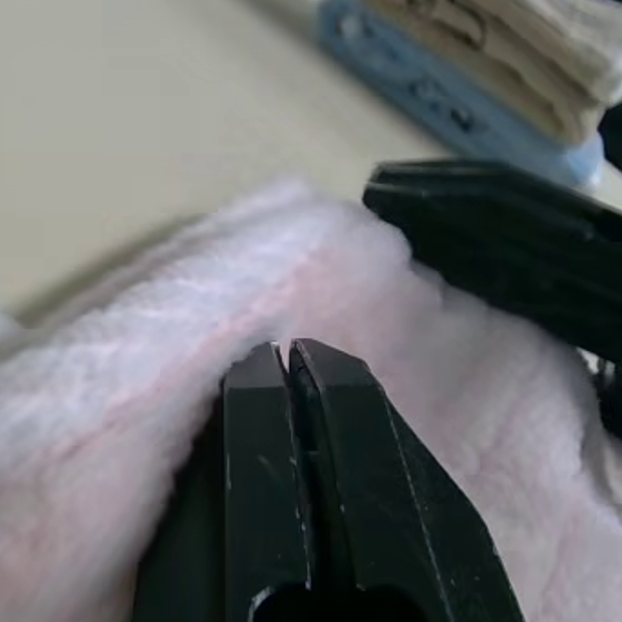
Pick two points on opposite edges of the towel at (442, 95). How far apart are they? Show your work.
True span ≈ 16.7 cm
Opposite edges: (317, 24), (595, 182)
Apparent span = sqrt((595 - 317)^2 + (182 - 24)^2) = 320 px
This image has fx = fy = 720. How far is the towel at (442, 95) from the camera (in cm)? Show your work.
Distance from the camera = focal length * true span / apparent span = 720 * 16.7 / 320 = 37.6 cm
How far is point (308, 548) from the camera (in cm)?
6.0
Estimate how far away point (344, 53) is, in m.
0.387
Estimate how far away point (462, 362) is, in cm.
12.6
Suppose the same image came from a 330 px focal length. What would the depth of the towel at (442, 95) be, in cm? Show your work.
Distance from the camera = focal length * true span / apparent span = 330 * 16.7 / 320 = 17.2 cm
